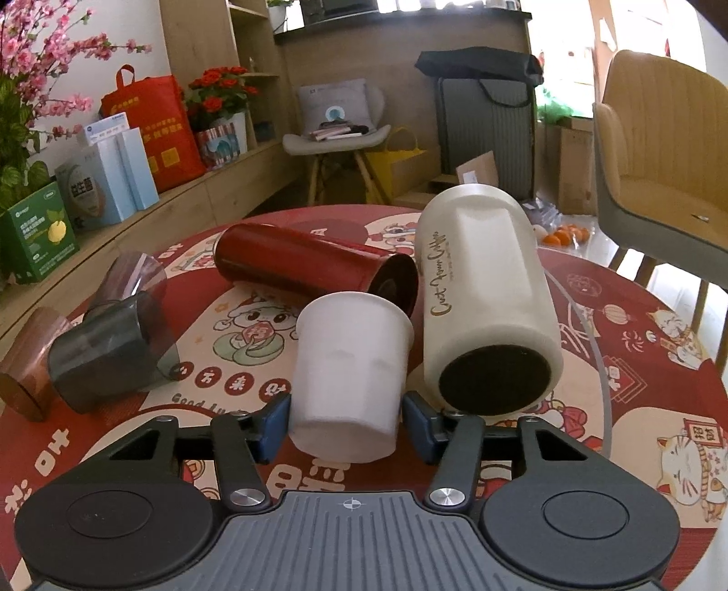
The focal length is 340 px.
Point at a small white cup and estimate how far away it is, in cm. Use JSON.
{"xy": [348, 378], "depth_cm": 14.0}
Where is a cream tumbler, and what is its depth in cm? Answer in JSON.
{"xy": [482, 300], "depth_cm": 14.3}
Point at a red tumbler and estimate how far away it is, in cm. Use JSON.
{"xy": [310, 268], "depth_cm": 23.1}
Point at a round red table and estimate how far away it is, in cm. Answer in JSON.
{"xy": [637, 364], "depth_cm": 23.9}
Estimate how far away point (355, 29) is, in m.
1.312
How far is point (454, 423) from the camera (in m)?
0.094
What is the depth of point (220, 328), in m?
0.276
